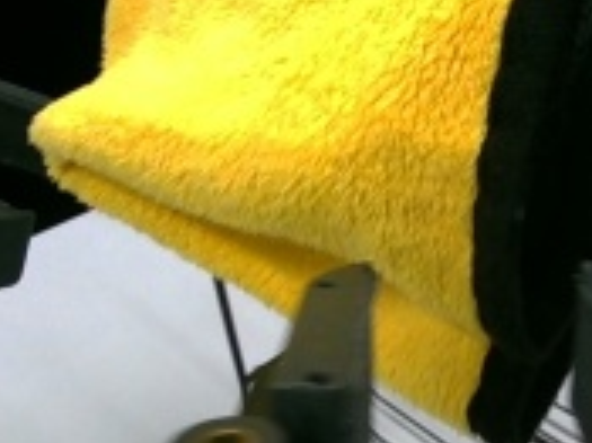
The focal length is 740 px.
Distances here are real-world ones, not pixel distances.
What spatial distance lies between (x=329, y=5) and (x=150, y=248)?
0.41 metres

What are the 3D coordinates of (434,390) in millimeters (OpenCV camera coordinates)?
(30, 37, 155)

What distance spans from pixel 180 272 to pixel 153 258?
0.03 m

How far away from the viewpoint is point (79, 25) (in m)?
1.51

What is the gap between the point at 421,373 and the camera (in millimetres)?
156

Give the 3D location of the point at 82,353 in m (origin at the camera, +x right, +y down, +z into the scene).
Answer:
(-0.126, 0.081, 0.464)

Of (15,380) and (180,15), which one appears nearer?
(180,15)

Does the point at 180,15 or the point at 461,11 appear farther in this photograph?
the point at 180,15

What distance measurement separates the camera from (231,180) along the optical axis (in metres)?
0.16

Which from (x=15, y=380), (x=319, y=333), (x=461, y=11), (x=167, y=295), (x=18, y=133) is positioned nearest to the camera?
(x=319, y=333)

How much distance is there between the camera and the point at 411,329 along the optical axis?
155 millimetres

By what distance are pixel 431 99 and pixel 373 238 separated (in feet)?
0.10

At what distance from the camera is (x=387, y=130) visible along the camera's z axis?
0.14 metres

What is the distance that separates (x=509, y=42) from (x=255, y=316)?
361 mm

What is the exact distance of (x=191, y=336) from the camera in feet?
1.52

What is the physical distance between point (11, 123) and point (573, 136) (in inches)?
7.18

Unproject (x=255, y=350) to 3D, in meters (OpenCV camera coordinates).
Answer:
(-0.023, 0.077, 0.444)

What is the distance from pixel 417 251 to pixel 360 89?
3.4 cm

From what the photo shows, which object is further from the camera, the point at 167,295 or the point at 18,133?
the point at 167,295

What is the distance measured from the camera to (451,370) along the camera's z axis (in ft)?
0.50

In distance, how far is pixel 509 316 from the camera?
13.4 centimetres

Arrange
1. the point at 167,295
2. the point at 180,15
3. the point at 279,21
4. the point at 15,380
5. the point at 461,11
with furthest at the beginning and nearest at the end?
the point at 167,295 → the point at 15,380 → the point at 180,15 → the point at 279,21 → the point at 461,11

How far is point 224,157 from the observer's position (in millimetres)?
164
